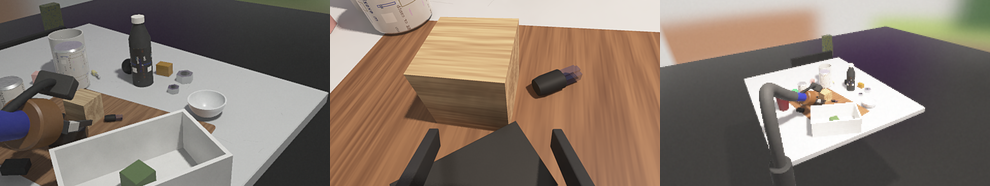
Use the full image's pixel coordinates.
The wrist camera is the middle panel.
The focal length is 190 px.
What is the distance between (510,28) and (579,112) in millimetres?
79

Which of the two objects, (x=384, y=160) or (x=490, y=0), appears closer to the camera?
(x=384, y=160)

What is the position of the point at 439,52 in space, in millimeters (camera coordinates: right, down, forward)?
(-32, -24, 113)

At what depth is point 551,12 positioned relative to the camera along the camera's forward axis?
224 millimetres

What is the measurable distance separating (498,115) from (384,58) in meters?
0.152

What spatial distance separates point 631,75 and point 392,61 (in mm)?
221

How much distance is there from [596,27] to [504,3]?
11.5cm

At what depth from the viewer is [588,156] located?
4.82 inches

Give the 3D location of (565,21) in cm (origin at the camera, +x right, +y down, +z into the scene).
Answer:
(7.7, -7.9, 21.2)

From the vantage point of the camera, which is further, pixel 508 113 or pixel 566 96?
pixel 566 96

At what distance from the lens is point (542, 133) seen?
135 mm

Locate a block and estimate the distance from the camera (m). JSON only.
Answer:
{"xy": [468, 72], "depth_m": 0.100}

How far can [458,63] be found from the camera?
105 millimetres

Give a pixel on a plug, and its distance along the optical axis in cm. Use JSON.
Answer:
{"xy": [555, 80], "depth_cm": 14.6}

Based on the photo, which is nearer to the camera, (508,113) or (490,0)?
(508,113)

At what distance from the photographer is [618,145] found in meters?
0.125

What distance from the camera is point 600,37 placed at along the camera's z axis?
190 mm

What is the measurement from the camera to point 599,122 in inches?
5.33

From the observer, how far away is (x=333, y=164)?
0.136 metres
